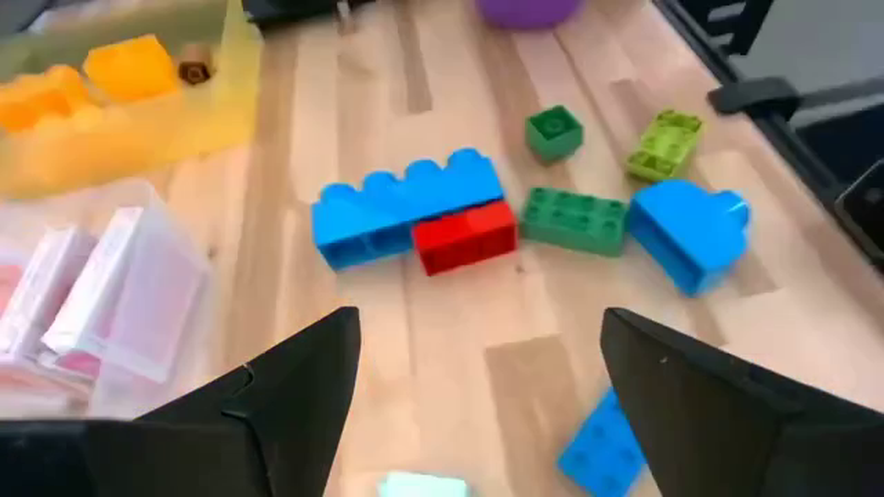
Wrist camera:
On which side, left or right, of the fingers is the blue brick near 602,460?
right

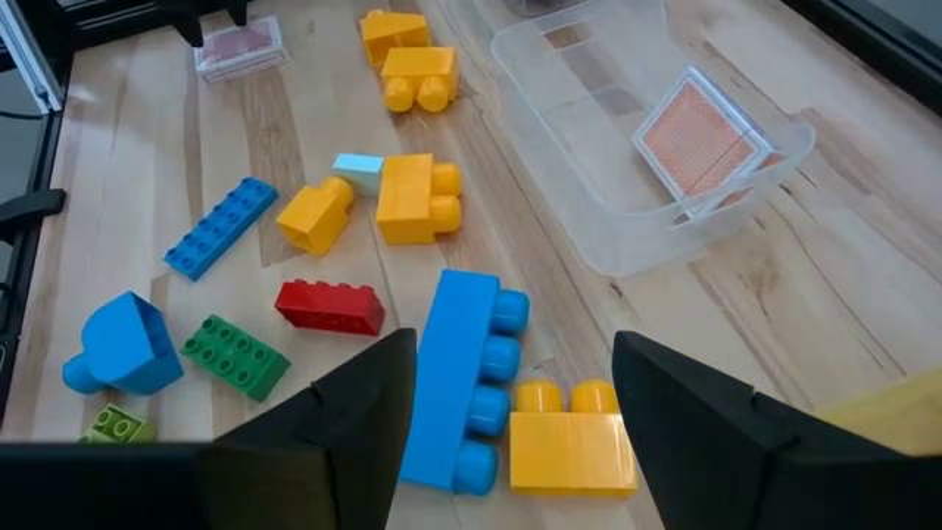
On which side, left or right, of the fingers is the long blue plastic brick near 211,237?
left

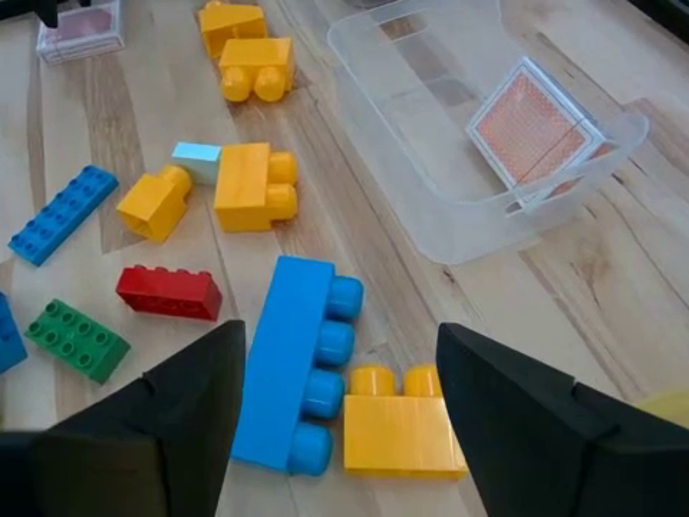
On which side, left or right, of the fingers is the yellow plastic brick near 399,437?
right

